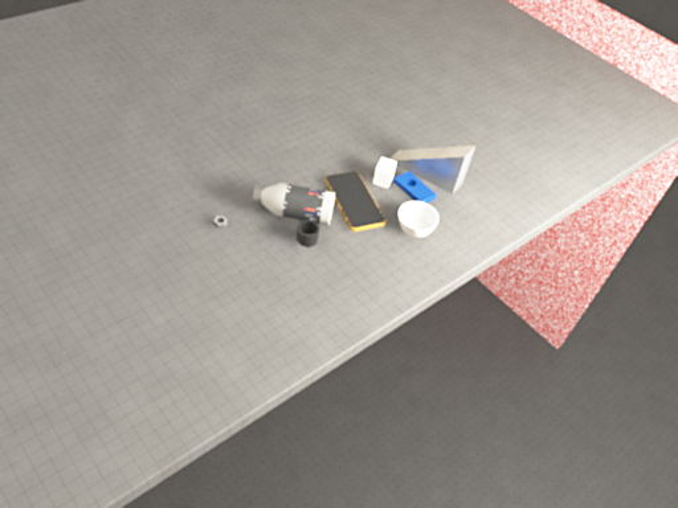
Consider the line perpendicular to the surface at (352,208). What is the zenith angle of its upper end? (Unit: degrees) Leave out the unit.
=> 0
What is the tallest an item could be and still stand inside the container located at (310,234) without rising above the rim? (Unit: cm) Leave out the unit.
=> 2.4
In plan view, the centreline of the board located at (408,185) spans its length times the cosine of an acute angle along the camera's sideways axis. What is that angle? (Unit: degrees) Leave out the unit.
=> 51
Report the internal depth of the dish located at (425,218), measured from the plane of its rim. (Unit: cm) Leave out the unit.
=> 2.4
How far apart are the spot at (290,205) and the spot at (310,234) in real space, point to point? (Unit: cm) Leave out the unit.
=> 6.3
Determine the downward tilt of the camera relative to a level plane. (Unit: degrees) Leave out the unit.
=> 48
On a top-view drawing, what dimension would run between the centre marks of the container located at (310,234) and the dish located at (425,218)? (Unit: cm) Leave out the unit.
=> 19.6
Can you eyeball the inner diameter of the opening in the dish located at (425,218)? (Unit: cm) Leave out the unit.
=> 6.6
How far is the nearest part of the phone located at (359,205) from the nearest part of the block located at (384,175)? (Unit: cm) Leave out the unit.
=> 1.8
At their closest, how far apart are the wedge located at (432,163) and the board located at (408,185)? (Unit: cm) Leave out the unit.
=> 1.0
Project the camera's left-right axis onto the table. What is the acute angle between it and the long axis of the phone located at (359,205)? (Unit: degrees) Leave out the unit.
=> 69
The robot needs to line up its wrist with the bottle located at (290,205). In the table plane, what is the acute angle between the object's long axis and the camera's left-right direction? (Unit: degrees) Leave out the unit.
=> 8
